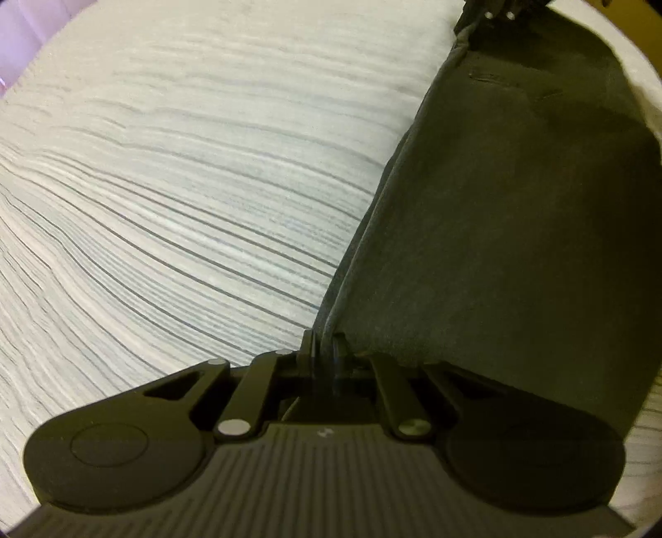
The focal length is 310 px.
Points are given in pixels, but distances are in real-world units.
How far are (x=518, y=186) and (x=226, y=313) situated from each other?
0.657 feet

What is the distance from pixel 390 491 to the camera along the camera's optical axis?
0.04 metres

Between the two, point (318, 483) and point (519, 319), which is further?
point (519, 319)

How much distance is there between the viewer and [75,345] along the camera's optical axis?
175mm

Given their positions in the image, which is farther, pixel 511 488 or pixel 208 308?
pixel 208 308

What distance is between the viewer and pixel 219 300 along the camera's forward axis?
0.17m

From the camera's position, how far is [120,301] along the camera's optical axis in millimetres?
178

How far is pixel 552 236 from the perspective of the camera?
16.3 cm

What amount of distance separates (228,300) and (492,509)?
0.16 meters

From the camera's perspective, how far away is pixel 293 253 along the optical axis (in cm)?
17.5

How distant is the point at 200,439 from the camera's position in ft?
0.18

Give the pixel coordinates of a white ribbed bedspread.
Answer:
(186, 198)

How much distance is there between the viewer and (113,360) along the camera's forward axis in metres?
0.17

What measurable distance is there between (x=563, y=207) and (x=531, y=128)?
6.3 centimetres

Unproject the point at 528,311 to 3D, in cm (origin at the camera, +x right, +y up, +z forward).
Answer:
(12.1, -2.4, 15.9)

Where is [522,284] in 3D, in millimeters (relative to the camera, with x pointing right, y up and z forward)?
(116, -8, 161)
